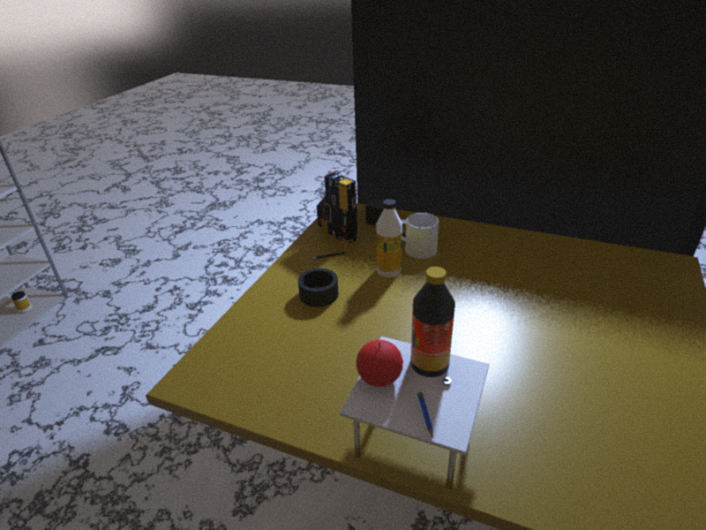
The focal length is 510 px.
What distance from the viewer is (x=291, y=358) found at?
1085mm

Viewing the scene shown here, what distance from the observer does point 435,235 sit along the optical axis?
136.7 cm

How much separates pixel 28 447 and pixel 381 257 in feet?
5.10

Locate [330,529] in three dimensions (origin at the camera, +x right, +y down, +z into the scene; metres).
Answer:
(-0.070, 0.823, 1.576)

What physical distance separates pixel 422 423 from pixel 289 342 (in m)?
0.43

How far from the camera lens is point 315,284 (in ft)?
4.25

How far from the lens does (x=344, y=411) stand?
2.643ft

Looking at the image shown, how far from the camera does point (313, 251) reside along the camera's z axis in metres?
1.44

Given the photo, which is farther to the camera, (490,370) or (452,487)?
(490,370)

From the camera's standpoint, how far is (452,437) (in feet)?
2.49

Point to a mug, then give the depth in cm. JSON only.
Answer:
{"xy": [421, 238], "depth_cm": 135.5}

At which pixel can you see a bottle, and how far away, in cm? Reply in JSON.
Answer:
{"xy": [389, 241], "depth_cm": 126.1}

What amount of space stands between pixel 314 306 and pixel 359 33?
3.034 ft

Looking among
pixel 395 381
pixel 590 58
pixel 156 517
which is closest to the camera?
pixel 395 381

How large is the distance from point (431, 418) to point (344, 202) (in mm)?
747

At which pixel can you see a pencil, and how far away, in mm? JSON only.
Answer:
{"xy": [425, 413], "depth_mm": 786}

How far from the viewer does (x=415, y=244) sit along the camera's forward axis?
137.2 cm

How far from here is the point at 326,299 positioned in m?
1.22

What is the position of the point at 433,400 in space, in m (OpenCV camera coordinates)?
(0.130, 0.219, 0.818)

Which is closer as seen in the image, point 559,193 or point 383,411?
point 383,411
